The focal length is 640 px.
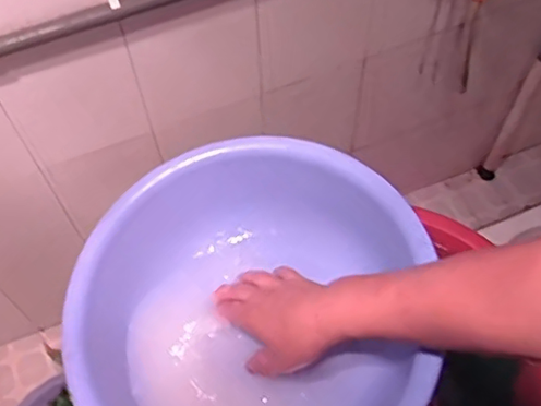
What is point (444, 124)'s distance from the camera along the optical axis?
1.45 m

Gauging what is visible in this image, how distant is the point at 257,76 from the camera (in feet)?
3.48

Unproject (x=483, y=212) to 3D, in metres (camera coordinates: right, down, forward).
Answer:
(0.526, 0.017, 1.664)

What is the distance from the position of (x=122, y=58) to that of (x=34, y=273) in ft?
1.97

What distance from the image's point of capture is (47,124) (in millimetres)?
958

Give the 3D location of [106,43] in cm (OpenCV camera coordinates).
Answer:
(-23.3, -22.6, 86.5)

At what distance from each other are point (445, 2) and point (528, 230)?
2.563 ft

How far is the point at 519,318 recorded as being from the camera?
1.423 feet

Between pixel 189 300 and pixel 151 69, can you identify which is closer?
pixel 189 300

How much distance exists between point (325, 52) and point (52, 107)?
0.46 metres

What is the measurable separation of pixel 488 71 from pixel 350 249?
827 millimetres

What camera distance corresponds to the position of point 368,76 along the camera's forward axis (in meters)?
1.18

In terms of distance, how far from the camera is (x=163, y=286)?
0.69 metres

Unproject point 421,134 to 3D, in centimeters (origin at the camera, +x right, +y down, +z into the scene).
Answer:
(32.2, -15.2, 141.5)

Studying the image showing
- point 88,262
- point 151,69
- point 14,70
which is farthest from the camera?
point 151,69

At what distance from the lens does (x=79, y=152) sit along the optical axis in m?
1.03

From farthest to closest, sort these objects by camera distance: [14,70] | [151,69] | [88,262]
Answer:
[151,69] > [14,70] > [88,262]

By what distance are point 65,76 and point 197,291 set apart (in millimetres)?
406

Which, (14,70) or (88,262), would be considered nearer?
(88,262)

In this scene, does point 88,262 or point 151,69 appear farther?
point 151,69

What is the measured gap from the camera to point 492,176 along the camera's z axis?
1.68 meters

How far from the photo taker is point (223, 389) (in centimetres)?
63.6

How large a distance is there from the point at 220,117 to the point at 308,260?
0.46 m
